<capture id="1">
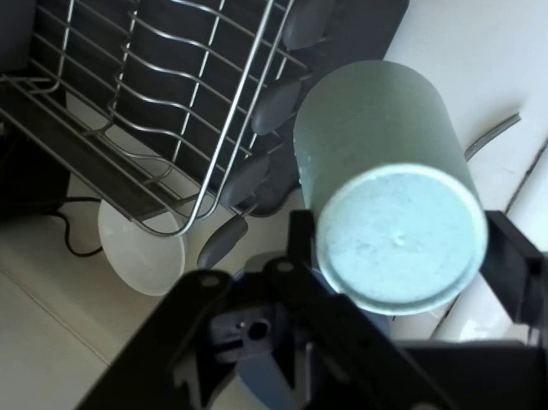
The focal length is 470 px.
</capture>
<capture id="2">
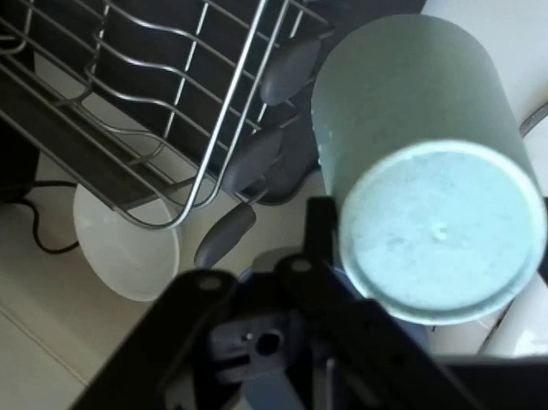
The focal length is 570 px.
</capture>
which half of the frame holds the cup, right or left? right
